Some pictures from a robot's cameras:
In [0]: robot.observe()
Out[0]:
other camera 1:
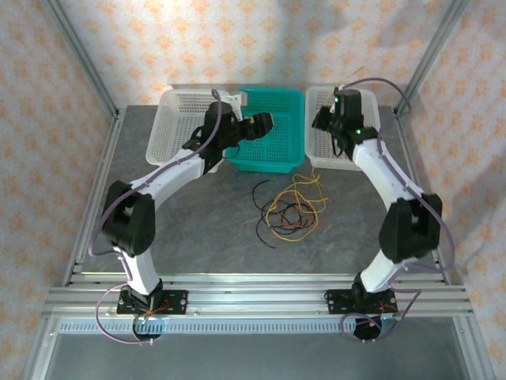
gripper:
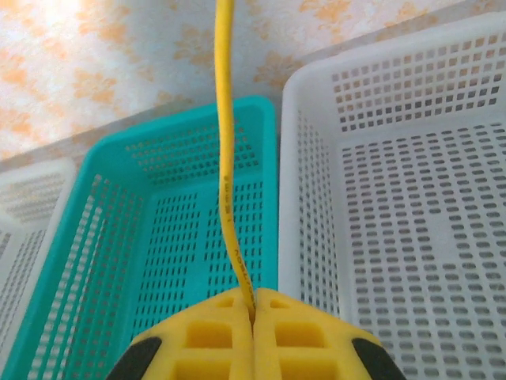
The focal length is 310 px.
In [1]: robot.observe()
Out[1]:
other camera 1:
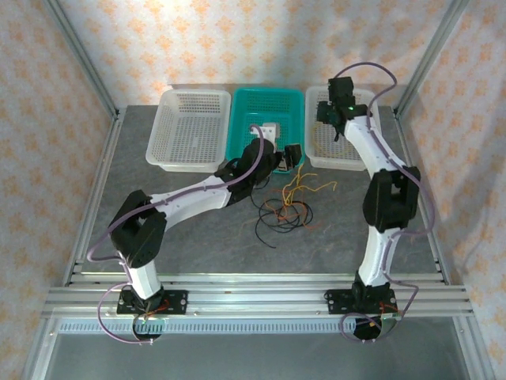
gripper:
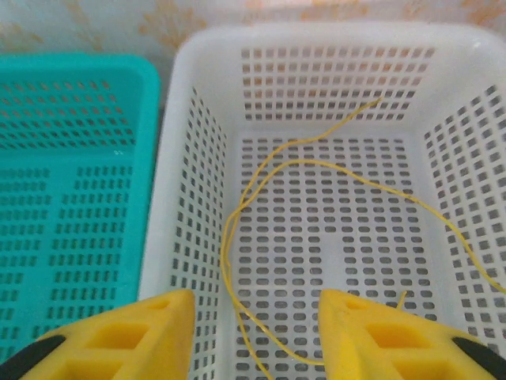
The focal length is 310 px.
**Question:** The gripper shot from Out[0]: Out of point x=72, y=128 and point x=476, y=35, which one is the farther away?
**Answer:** point x=72, y=128

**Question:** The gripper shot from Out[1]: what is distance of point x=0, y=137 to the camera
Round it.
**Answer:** ~0.30m

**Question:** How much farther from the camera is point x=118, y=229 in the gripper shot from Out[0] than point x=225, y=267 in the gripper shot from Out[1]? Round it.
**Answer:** 0.14m

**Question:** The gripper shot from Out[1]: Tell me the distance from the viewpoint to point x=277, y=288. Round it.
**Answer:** ~0.27m

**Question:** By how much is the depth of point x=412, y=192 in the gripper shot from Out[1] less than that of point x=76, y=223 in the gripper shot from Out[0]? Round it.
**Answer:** 0.06m

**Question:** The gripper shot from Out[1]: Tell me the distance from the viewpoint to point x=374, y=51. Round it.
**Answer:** ~0.26m

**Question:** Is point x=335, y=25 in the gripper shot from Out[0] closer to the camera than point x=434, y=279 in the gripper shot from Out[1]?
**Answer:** nope

